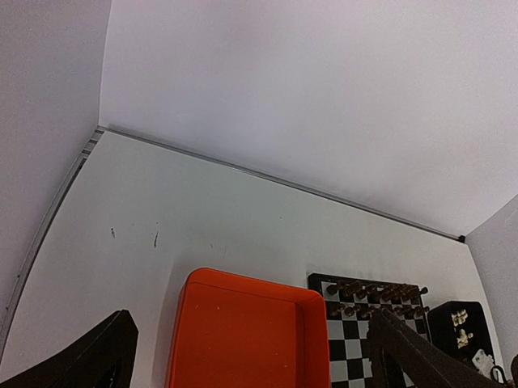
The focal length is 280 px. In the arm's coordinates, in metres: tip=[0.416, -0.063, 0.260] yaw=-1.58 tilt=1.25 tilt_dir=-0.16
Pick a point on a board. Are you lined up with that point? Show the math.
Board: at (351, 372)
Where the gripper would land, going straight down: (167, 373)
Gap right in the picture ≈ 0.261 m
Gap up in the picture ≈ 0.007 m
Picture right, in the arm's axes = (cos(yaw), sin(yaw)) = (cos(-1.58), sin(-1.58)) = (-0.009, -1.000)
Picture up, in the arm's axes = (-sin(yaw), cos(yaw)) = (1.000, -0.009)
Move = gap right · picture right + gap up · picture up = 0.261 · (-0.009, -1.000) + 0.007 · (1.000, -0.009) = (0.005, -0.261) m
Goal = tip + move = (0.416, -0.063) + (0.005, -0.261) = (0.421, -0.324) m
Length of the move = √(0.005² + (-0.261)²) = 0.261 m
Lined up (within 0.02 m)? 0.261 ≥ 0.02, so no
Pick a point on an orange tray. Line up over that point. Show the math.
Orange tray: at (247, 331)
Where the gripper would land, going straight down: (167, 373)
Gap right in the picture ≈ 0.101 m
Gap up in the picture ≈ 0.070 m
Picture right, in the arm's axes = (cos(yaw), sin(yaw)) = (cos(-1.58), sin(-1.58)) = (-0.009, -1.000)
Picture up, in the arm's axes = (-sin(yaw), cos(yaw)) = (1.000, -0.009)
Move = gap right · picture right + gap up · picture up = 0.101 · (-0.009, -1.000) + 0.070 · (1.000, -0.009) = (0.069, -0.102) m
Goal = tip + move = (0.416, -0.063) + (0.069, -0.102) = (0.485, -0.165) m
Length of the move = √(0.069² + (-0.102)²) = 0.123 m
Lined up already (within 0.02 m)? 0.123 ≥ 0.02, so no
